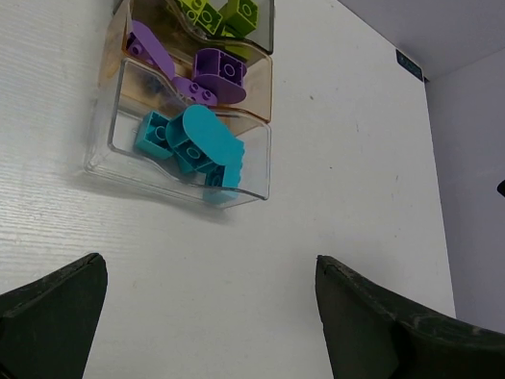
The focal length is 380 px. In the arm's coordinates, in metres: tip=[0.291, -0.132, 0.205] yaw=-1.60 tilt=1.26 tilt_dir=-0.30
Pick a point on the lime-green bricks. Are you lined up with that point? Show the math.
Lime-green bricks: at (227, 6)
Spot straight below the gripper: (60, 295)
Error right in the picture ≈ 0.128 m
Error up in the picture ≈ 0.325 m
Picture right, in the arm's axes = (cos(yaw), sin(yaw)) = (cos(-1.60), sin(-1.60)) = (-0.029, -1.000)
Picture up, in the arm's axes = (-sin(yaw), cos(yaw)) = (1.000, -0.029)
Move = error right · picture right + error up · picture up = 0.128 · (-0.029, -1.000) + 0.325 · (1.000, -0.029) = (0.321, -0.137) m
Goal = tip + move = (0.291, -0.132) + (0.321, -0.137) = (0.612, -0.269) m
Distance to move = √(0.321² + (-0.137)²) = 0.349 m
Lined up (within 0.02 m)? 0.349 ≥ 0.02, so no
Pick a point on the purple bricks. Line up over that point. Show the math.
Purple bricks: at (209, 67)
Spot straight below the gripper: (60, 295)
Error right in the picture ≈ 0.105 m
Error up in the picture ≈ 0.233 m
Picture right, in the arm's axes = (cos(yaw), sin(yaw)) = (cos(-1.60), sin(-1.60)) = (-0.029, -1.000)
Picture up, in the arm's axes = (-sin(yaw), cos(yaw)) = (1.000, -0.029)
Move = error right · picture right + error up · picture up = 0.105 · (-0.029, -1.000) + 0.233 · (1.000, -0.029) = (0.230, -0.112) m
Goal = tip + move = (0.291, -0.132) + (0.230, -0.112) = (0.521, -0.244) m
Distance to move = √(0.230² + (-0.112)²) = 0.256 m
Lined up to begin with (within 0.02 m)? 0.256 ≥ 0.02, so no
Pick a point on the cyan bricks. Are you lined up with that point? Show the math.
Cyan bricks: at (195, 138)
Spot straight below the gripper: (60, 295)
Error right in the picture ≈ 0.079 m
Error up in the picture ≈ 0.135 m
Picture right, in the arm's axes = (cos(yaw), sin(yaw)) = (cos(-1.60), sin(-1.60)) = (-0.029, -1.000)
Picture up, in the arm's axes = (-sin(yaw), cos(yaw)) = (1.000, -0.029)
Move = error right · picture right + error up · picture up = 0.079 · (-0.029, -1.000) + 0.135 · (1.000, -0.029) = (0.133, -0.083) m
Goal = tip + move = (0.291, -0.132) + (0.133, -0.083) = (0.424, -0.215) m
Distance to move = √(0.133² + (-0.083)²) = 0.157 m
Lined up (within 0.02 m)? 0.157 ≥ 0.02, so no
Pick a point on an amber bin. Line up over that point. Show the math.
Amber bin: at (114, 56)
Spot straight below the gripper: (60, 295)
Error right in the picture ≈ 0.006 m
Error up in the picture ≈ 0.195 m
Picture right, in the arm's axes = (cos(yaw), sin(yaw)) = (cos(-1.60), sin(-1.60)) = (-0.029, -1.000)
Picture up, in the arm's axes = (-sin(yaw), cos(yaw)) = (1.000, -0.029)
Move = error right · picture right + error up · picture up = 0.006 · (-0.029, -1.000) + 0.195 · (1.000, -0.029) = (0.195, -0.012) m
Goal = tip + move = (0.291, -0.132) + (0.195, -0.012) = (0.486, -0.144) m
Distance to move = √(0.195² + (-0.012)²) = 0.195 m
Lined up to begin with (within 0.02 m)? 0.195 ≥ 0.02, so no
